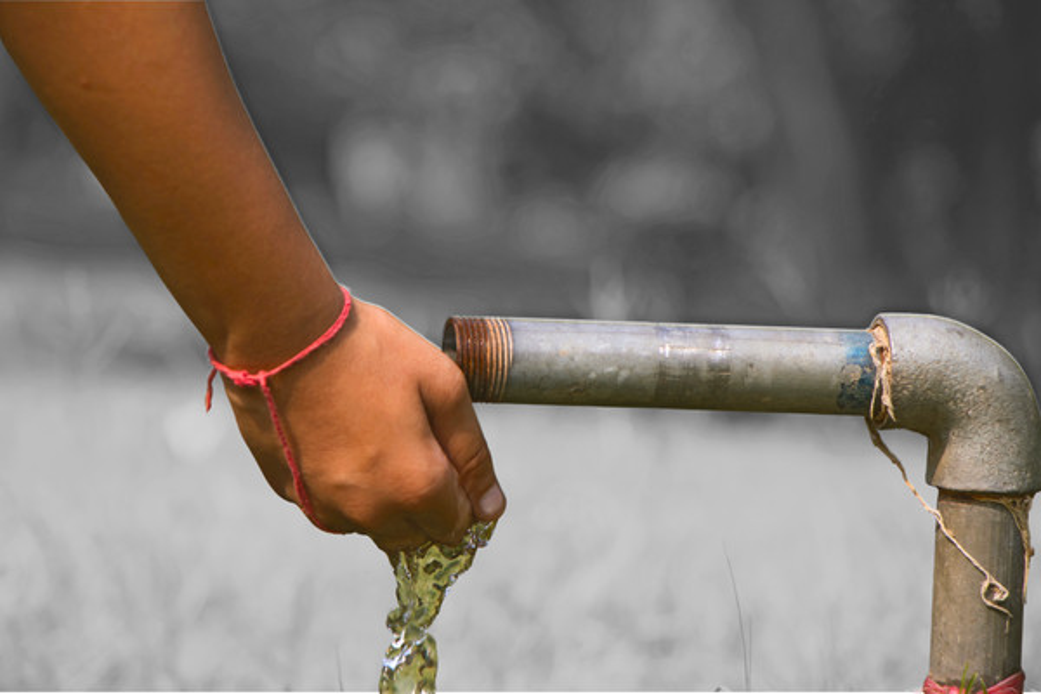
Taking 460 mm as the threshold, is the horizontal pipe at column 663, row 366 beyond it from the camera? Reply YES or NO.
YES.

distance from camera to the red thread bracelet at column 269, row 398, in millimetres? Tell me briefly.
It's about 720 mm away.

From the camera, how far is the surface at column 181, row 150, in millimetres? Tell me briefly.
690 mm or so.

How far would I have to move to get from the horizontal pipe at column 663, row 366 to the red thread bracelet at column 269, row 398 in a straight line, in millimetres? Tell me briefly.
It comes to 152 mm.

